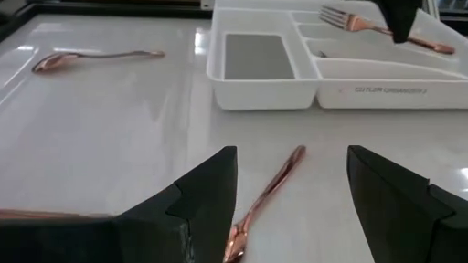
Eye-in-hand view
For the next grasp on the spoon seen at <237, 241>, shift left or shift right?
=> left
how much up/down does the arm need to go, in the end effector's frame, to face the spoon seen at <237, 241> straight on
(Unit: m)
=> 0.108 down
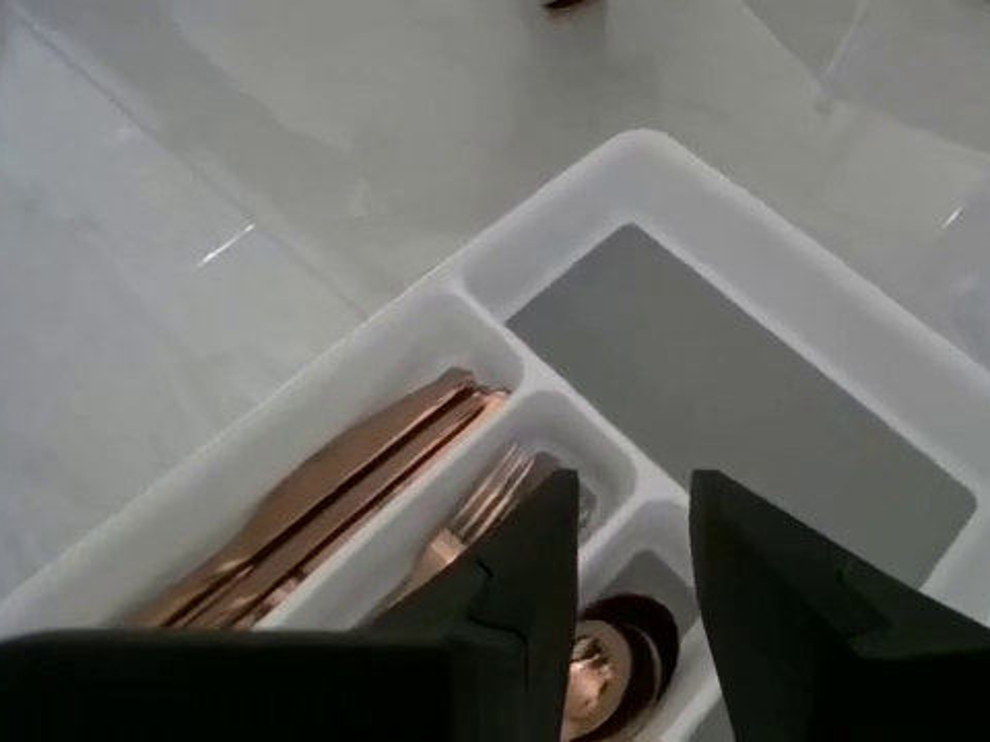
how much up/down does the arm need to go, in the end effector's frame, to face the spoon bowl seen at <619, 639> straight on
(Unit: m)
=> 0.111 down
